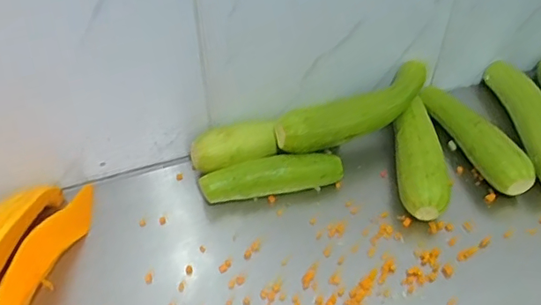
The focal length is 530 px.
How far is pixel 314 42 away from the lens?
0.797 metres

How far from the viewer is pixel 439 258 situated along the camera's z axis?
0.732 meters

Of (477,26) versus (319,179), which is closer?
(319,179)

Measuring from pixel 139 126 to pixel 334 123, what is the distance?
0.294 meters

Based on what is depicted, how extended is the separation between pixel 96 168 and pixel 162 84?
0.579 feet

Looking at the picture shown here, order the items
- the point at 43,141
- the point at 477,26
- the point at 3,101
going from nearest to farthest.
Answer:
the point at 3,101 < the point at 43,141 < the point at 477,26

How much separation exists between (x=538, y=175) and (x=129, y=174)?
63.9 centimetres

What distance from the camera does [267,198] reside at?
31.31 inches

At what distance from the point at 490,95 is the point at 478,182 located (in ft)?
0.825

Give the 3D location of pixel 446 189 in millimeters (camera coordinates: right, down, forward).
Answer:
(246, 51, 735)

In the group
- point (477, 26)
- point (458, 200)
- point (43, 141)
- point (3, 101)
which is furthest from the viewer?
point (477, 26)

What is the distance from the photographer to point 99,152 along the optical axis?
78.3 cm

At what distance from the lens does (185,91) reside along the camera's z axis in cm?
76.7

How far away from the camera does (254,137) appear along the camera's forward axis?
2.613 ft

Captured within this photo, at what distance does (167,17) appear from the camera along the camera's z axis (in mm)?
669

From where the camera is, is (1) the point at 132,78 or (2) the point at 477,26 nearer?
(1) the point at 132,78

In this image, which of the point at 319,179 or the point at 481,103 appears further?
the point at 481,103

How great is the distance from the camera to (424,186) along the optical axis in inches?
28.84

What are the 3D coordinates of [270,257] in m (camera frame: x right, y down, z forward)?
(0.001, 0.145, 0.726)

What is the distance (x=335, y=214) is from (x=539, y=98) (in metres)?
0.426

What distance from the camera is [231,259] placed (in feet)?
2.367

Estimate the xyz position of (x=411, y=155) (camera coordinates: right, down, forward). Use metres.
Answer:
(0.211, 0.005, 0.788)

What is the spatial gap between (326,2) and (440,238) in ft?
1.248
